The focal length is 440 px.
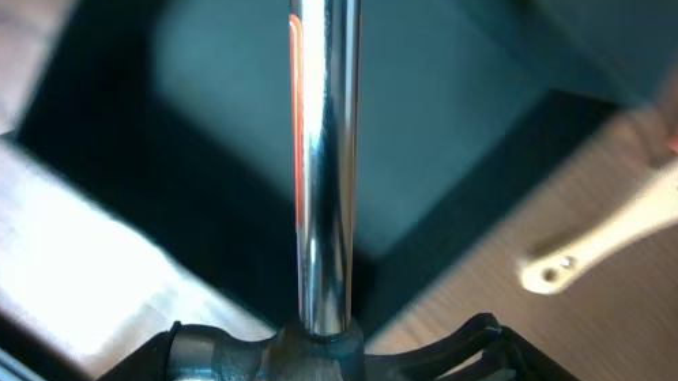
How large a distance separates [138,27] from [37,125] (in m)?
0.074

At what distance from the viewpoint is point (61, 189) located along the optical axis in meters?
0.282

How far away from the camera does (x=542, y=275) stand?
0.279 m

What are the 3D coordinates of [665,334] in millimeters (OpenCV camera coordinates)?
(223, 98, 303)

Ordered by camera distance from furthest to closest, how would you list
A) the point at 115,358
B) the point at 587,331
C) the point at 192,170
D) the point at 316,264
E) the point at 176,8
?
the point at 115,358
the point at 587,331
the point at 192,170
the point at 176,8
the point at 316,264

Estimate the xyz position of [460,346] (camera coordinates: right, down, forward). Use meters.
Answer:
(0.024, 0.031, 0.087)

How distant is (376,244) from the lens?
284mm

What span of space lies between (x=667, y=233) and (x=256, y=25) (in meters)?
0.280

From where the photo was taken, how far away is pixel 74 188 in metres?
0.197

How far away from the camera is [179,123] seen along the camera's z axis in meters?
0.262

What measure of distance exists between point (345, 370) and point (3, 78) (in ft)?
0.950

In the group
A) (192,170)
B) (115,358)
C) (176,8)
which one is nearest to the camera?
(176,8)

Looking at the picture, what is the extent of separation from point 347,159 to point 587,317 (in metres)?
0.297

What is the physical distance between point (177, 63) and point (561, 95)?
21.6 cm

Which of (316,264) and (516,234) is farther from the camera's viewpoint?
(516,234)

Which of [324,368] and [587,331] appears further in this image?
[587,331]

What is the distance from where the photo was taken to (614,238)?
265 mm

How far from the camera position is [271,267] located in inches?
10.65

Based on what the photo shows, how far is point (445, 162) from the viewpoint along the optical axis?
266 millimetres

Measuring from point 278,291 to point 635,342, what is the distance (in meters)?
0.250

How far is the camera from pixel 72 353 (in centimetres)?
32.6

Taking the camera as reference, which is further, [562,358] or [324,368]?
[562,358]

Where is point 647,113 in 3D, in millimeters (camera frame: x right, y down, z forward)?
(176, -44, 256)
